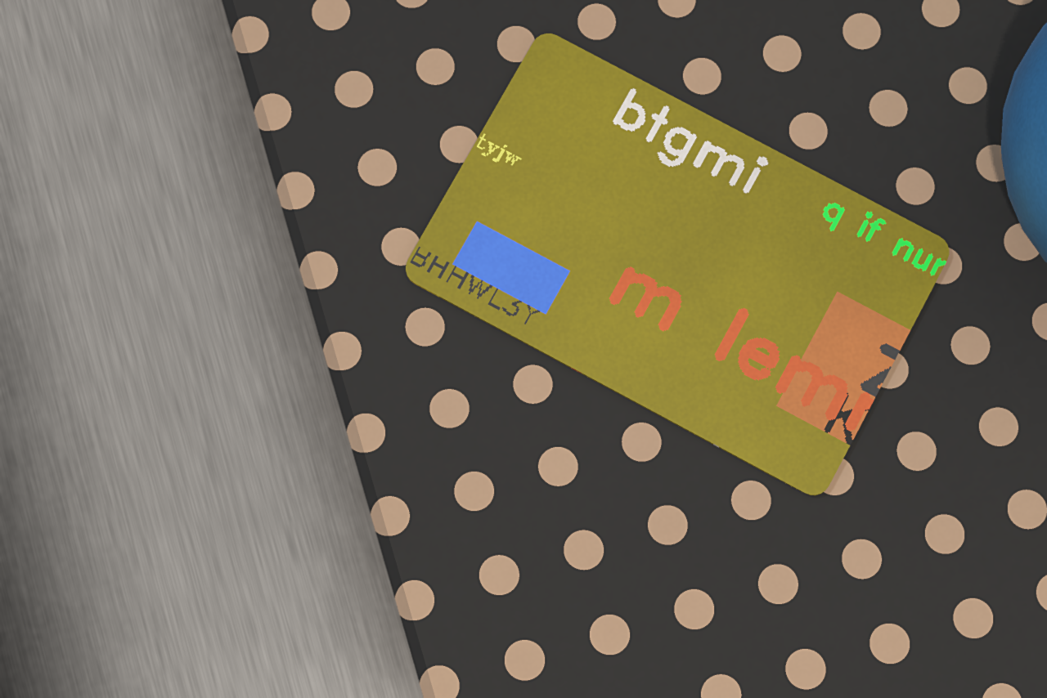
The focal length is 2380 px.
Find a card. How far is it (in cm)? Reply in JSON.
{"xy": [679, 263], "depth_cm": 43.2}
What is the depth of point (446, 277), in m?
0.431
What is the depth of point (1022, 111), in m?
0.400
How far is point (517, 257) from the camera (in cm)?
43.2
